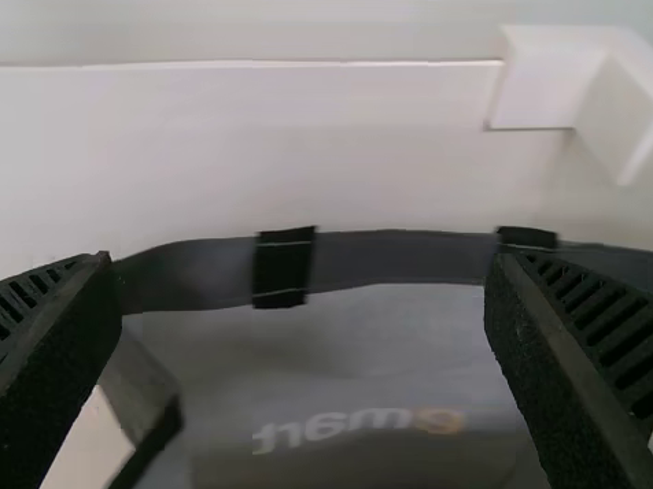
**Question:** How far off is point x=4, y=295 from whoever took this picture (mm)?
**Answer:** 94 millimetres

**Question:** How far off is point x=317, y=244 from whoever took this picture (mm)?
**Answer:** 225 millimetres

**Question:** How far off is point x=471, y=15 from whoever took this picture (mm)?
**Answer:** 492 millimetres

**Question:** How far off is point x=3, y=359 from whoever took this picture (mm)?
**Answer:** 80 millimetres

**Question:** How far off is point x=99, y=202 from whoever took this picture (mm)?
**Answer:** 396 millimetres

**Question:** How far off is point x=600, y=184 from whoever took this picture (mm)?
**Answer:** 368 millimetres

